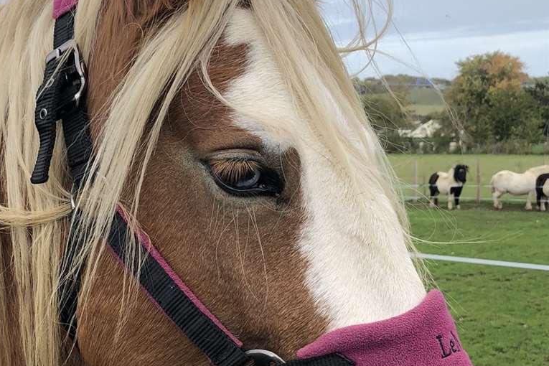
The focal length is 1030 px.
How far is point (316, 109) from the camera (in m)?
0.947
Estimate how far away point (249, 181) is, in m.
0.935
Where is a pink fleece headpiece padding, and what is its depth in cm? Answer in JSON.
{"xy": [399, 357], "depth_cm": 88.4}
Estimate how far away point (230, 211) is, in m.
0.942
